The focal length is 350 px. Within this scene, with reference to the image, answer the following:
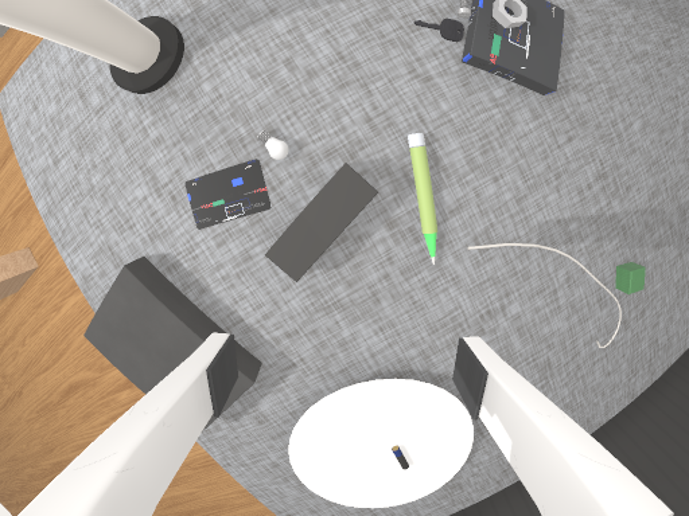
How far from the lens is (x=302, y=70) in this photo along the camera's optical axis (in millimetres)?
322

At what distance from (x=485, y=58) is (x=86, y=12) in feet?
1.160

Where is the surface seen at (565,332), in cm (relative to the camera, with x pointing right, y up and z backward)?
(29.2, -9.8, -39.6)

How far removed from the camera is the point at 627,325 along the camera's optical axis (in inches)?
15.73

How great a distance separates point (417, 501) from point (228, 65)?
0.650 metres

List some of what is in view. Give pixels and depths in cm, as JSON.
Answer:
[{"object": "key", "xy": [446, 28], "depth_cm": 30.9}, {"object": "card", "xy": [228, 194], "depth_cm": 34.8}, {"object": "marker", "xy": [424, 191], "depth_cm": 33.7}, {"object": "plate", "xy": [366, 437], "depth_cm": 41.7}, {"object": "bulb", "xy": [273, 145], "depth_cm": 32.2}, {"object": "block", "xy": [320, 222], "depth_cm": 31.5}]

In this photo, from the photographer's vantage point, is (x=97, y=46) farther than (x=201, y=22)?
No

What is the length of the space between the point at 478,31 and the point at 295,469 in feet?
1.844

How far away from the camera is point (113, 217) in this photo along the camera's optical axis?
35.0 cm

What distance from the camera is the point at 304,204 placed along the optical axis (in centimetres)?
35.3

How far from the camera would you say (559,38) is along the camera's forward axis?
286mm

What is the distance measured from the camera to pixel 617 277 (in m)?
0.377

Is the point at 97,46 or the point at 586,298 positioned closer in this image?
the point at 97,46

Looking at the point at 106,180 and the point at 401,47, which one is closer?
the point at 401,47

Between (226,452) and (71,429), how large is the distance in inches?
69.79

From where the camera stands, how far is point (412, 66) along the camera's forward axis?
1.058 feet

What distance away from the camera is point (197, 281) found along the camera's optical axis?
1.212 ft

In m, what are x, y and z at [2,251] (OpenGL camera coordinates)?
(-1.670, 0.030, -1.147)
